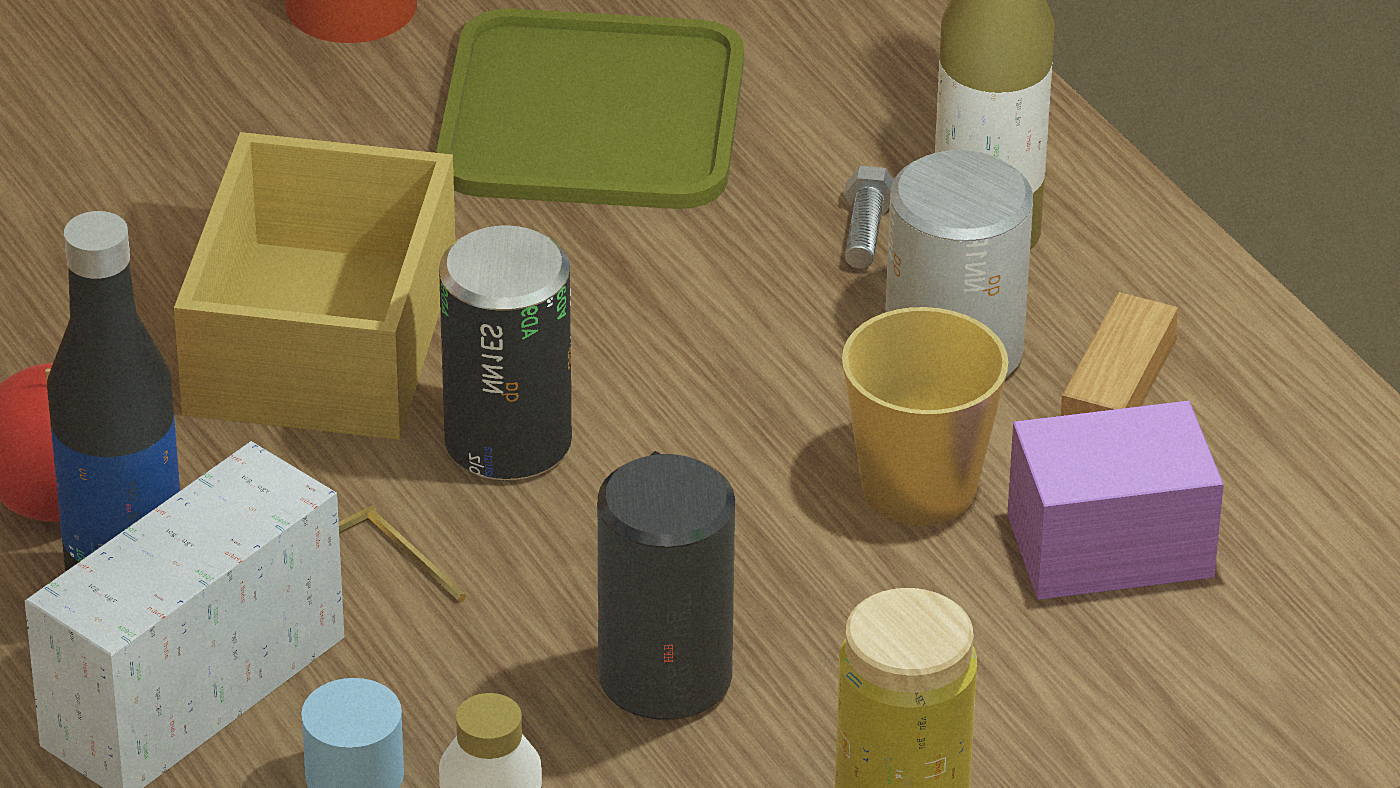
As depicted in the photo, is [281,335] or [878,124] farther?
[878,124]

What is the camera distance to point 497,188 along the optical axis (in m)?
2.799

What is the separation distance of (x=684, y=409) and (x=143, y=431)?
0.335 meters

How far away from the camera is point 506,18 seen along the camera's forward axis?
291.5 cm

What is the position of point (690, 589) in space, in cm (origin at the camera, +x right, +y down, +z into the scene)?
(-0.5, 9.3, 243.2)

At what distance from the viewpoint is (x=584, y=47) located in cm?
290.4

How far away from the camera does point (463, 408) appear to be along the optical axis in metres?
2.597

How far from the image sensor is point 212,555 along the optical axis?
7.986 feet

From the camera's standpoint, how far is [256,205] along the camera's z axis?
2.749m

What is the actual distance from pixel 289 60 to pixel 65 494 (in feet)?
1.564

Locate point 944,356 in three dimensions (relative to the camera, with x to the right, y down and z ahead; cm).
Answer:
(12.5, -1.9, 260.9)

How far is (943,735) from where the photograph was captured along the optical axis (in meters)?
2.377

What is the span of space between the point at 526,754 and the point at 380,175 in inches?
18.78

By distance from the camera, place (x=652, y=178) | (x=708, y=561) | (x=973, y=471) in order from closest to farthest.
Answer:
(x=708, y=561)
(x=973, y=471)
(x=652, y=178)

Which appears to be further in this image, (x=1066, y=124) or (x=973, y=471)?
(x=1066, y=124)

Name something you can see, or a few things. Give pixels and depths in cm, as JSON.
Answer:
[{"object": "can", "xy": [665, 586], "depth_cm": 242.8}, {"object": "bin", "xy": [315, 286], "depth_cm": 273.9}]

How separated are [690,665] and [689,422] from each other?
0.228 m

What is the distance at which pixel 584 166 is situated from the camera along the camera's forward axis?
9.253 ft
